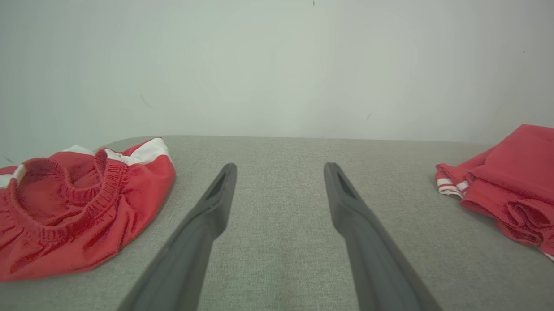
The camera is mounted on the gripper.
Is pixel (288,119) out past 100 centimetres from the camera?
no
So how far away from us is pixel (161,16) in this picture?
46 centimetres
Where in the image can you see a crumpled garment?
(71,208)
